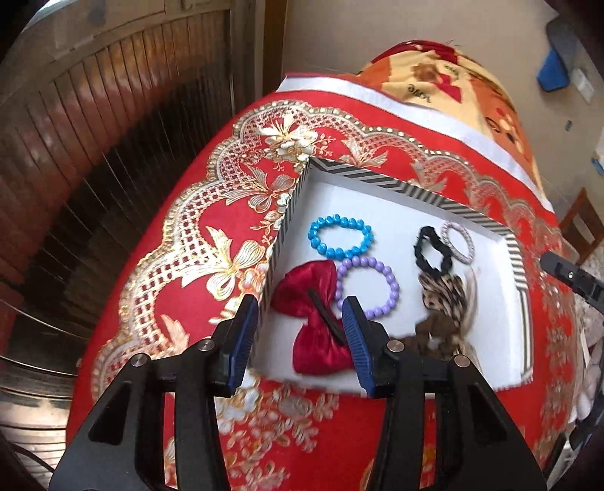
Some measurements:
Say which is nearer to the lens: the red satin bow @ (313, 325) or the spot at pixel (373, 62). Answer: red satin bow @ (313, 325)
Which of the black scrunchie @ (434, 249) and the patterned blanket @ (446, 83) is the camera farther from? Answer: patterned blanket
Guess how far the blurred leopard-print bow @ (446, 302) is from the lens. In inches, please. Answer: 7.0
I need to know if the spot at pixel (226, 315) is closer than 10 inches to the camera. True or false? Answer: True.
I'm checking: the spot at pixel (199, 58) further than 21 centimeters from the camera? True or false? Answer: True.
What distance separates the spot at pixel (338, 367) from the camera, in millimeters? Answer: 165
